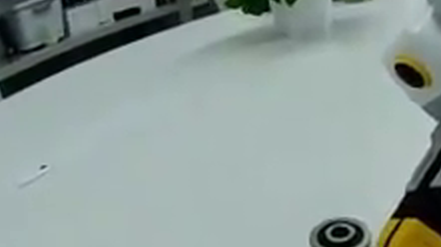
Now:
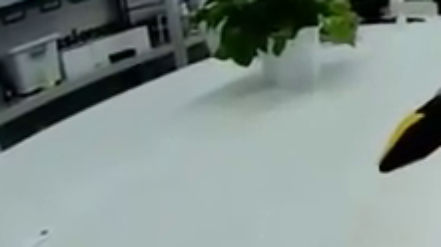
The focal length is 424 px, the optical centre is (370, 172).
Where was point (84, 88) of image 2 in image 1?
[88, 44]
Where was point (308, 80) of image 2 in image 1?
[320, 32]
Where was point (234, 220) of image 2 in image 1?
[246, 151]
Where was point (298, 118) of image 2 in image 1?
[311, 64]
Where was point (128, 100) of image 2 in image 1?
[134, 50]
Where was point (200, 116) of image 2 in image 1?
[209, 62]
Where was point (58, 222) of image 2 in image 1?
[59, 157]
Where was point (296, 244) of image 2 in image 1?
[313, 173]
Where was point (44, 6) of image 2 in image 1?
out of view
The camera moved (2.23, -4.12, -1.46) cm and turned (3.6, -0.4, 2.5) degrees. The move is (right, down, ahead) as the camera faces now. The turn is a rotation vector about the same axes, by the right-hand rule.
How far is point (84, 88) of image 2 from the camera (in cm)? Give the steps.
Match in image 1: (88, 44)
Lens distortion: too large to triangulate
Depth by eye ≈ 227.6 cm
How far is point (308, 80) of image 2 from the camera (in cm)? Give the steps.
Match in image 1: (320, 32)
Lens distortion: too large to triangulate
Depth by eye ≈ 95.0 cm
